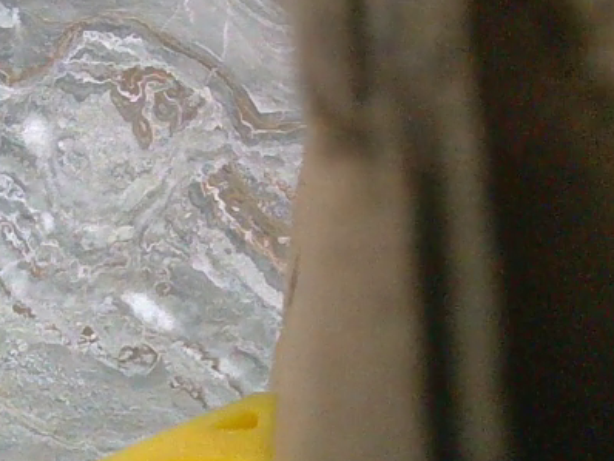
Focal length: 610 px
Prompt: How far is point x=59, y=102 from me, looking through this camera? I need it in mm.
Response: 316 mm

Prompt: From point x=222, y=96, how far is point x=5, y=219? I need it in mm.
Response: 144 mm

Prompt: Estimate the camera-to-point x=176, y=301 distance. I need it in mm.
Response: 336 mm

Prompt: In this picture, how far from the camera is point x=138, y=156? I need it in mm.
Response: 335 mm

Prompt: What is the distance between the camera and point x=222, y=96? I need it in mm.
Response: 367 mm

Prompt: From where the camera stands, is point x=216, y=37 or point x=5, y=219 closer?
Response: point x=5, y=219

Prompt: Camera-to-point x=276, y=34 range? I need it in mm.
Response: 393 mm

